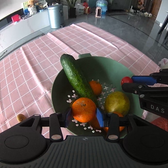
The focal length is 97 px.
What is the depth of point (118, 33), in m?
1.307
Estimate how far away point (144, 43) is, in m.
1.247
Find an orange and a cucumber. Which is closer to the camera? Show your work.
Orange: pixel (84, 111), depth ~ 14.0 cm
Cucumber: pixel (76, 77), depth ~ 19.5 cm
Depths: 14.0 < 19.5
Closer to the camera: orange
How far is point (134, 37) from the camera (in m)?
1.310
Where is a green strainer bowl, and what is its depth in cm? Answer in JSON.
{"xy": [117, 67], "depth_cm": 23.9}
